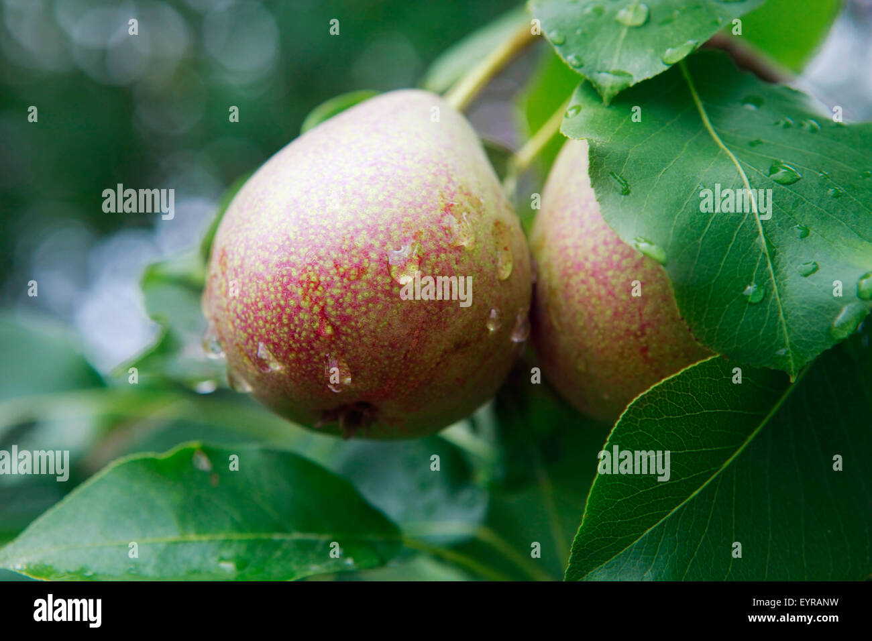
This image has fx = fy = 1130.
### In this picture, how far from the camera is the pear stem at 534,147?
About 25.7 cm from the camera.

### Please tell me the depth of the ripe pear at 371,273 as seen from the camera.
I'd say 19.9 cm.

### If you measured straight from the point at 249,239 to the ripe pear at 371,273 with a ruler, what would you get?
The distance is about 2.5 cm.

